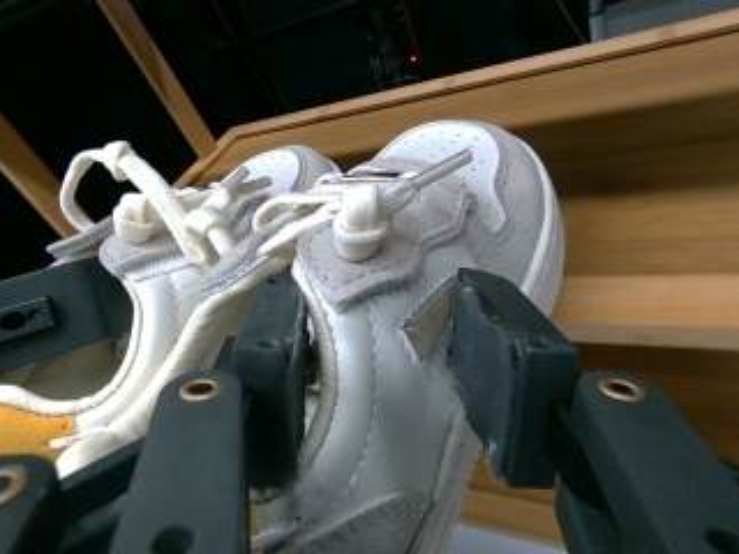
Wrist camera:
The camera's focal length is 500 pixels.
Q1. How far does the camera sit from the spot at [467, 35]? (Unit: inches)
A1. 73.7

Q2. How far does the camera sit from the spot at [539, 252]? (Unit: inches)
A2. 5.2

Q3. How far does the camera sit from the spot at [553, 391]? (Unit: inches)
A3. 2.9

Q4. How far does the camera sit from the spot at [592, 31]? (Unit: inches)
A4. 63.5

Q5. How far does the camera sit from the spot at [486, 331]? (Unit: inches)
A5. 3.3

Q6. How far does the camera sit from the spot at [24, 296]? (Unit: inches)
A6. 4.6

